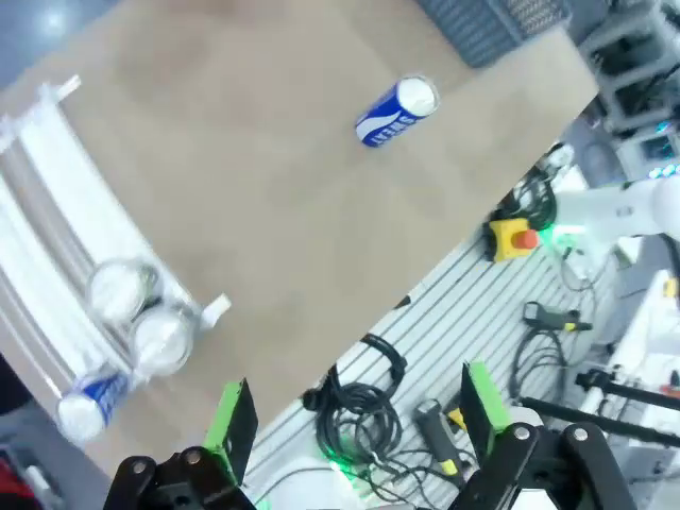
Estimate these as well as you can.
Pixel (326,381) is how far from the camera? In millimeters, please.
612 millimeters or so.
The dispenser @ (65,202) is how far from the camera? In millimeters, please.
381 millimeters or so.
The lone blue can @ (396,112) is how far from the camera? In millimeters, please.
397 millimeters or so.
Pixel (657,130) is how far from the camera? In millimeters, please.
1704 millimeters or so.
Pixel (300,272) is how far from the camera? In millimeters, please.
485 millimeters or so.
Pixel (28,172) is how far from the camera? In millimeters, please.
364 millimeters or so.
